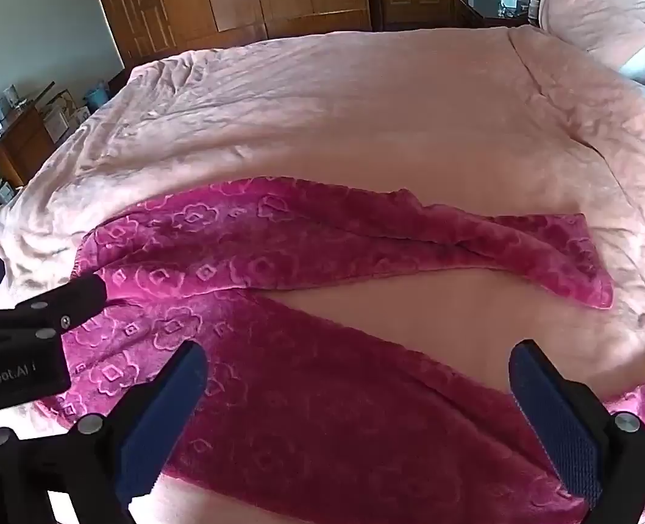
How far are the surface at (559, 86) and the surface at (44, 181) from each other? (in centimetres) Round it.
143
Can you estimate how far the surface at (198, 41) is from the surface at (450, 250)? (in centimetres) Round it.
291
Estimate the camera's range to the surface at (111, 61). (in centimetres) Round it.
300
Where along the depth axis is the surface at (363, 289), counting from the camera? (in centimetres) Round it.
47
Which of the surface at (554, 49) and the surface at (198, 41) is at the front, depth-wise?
surface at (554, 49)
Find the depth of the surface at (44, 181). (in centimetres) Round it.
84
